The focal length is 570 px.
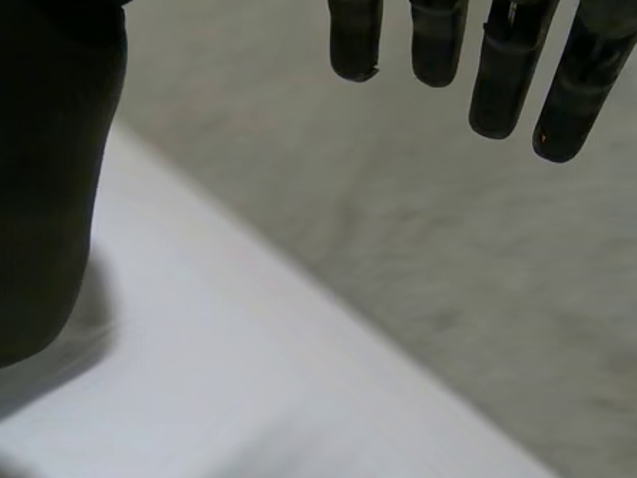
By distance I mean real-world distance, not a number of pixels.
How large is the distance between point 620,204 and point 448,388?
294 millimetres

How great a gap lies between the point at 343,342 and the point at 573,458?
30.5 cm

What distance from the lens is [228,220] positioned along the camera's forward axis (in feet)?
2.538

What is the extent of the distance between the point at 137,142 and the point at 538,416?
0.669 metres

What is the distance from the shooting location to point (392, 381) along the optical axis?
63.7 centimetres

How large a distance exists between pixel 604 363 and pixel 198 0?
27.69 inches

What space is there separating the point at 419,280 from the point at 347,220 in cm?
12.2

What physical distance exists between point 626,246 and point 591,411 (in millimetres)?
194

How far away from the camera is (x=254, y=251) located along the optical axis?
2.383ft

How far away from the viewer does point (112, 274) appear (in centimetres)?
54.2

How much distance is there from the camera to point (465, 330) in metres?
0.687

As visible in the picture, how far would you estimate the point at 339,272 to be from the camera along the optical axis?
0.753 m

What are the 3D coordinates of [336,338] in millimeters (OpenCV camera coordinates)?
(21, 116, 658)

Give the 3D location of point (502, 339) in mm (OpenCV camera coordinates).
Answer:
(222, 121, 669)

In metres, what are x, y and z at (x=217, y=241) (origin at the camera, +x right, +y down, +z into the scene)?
(-0.125, 0.004, 0.706)

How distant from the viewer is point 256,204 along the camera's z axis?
2.618ft

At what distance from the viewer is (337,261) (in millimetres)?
753

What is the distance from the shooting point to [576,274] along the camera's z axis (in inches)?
24.69
